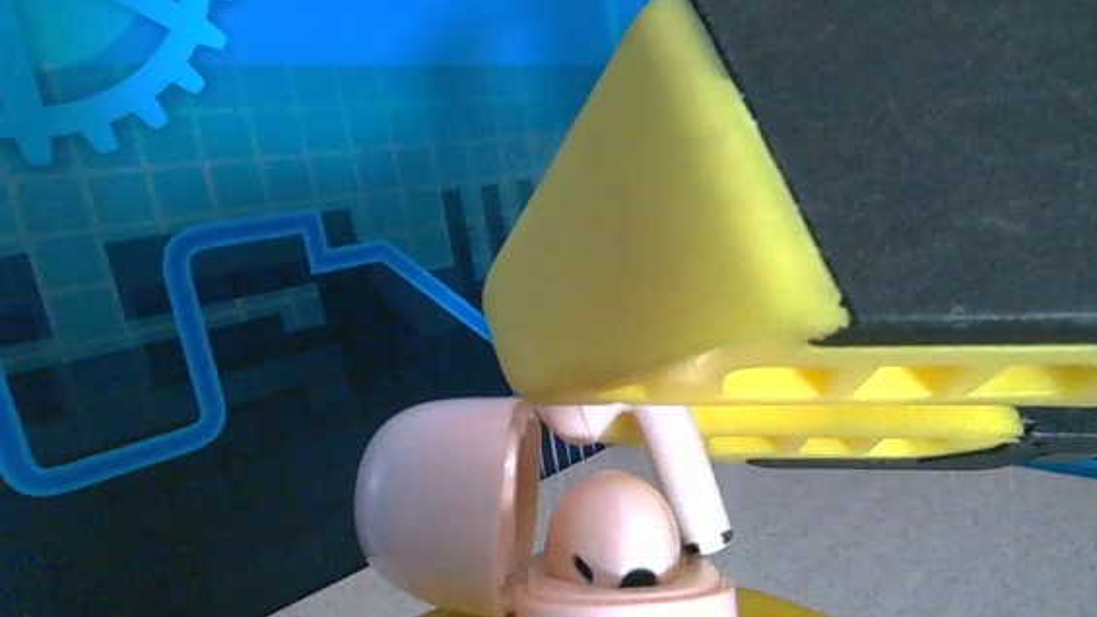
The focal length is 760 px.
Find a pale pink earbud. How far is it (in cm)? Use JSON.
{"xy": [610, 528], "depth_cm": 6.5}
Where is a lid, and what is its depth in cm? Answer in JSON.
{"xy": [447, 495], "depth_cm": 6.9}
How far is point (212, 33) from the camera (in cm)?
52.6
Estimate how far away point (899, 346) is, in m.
0.058
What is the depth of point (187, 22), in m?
0.514
